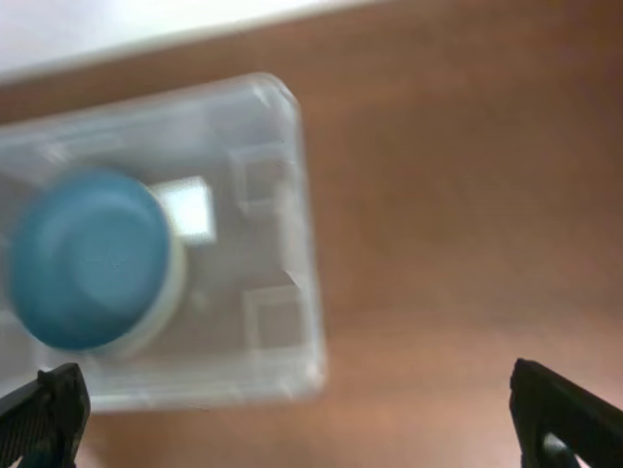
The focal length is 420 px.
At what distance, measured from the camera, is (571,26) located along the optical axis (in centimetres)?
49.4

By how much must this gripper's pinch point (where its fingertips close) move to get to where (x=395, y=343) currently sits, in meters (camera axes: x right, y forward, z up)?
(0.096, 0.368, -0.085)

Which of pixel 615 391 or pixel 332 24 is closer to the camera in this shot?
pixel 615 391

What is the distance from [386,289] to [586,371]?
211mm

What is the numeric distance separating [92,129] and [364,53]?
0.328 m

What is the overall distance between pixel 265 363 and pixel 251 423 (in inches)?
2.66

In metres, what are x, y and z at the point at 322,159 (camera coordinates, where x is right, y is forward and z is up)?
(0.013, 0.508, 0.090)

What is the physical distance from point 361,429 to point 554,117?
15.88 inches

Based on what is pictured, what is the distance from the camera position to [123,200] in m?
0.492

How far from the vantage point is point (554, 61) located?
0.490 meters

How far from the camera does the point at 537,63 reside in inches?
19.38

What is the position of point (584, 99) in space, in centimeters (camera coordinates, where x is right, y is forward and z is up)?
(30.2, 47.9, 14.9)

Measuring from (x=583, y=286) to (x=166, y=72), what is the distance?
0.559m

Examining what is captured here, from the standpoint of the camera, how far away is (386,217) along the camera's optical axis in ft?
1.597

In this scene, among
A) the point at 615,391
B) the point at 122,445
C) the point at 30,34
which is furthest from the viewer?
the point at 30,34

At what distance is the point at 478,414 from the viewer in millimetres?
442

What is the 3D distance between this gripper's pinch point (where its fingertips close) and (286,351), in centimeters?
39.5

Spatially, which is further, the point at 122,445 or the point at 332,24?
the point at 332,24

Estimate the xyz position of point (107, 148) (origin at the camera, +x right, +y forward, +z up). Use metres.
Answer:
(-0.232, 0.463, 0.096)

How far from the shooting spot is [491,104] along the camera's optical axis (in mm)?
492

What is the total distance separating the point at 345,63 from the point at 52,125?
34.1cm

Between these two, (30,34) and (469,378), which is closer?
(469,378)

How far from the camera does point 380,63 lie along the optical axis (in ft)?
1.698

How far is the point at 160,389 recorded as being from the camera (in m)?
0.387

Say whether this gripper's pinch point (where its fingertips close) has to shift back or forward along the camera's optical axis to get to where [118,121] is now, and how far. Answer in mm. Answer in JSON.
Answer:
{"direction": "forward", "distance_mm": 314}

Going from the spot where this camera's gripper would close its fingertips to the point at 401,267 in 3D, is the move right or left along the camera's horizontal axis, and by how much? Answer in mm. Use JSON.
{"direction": "right", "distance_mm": 105}

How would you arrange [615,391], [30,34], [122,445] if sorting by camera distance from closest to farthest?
[615,391]
[122,445]
[30,34]
